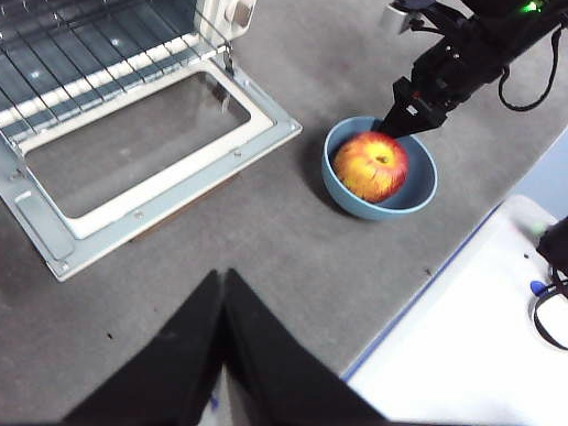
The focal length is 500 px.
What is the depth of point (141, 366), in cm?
7.7
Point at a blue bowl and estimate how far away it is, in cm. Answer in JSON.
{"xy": [417, 189], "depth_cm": 52.7}
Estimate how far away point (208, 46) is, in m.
0.60
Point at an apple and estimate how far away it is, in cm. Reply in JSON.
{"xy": [371, 164], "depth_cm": 50.4}
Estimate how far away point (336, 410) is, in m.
0.07
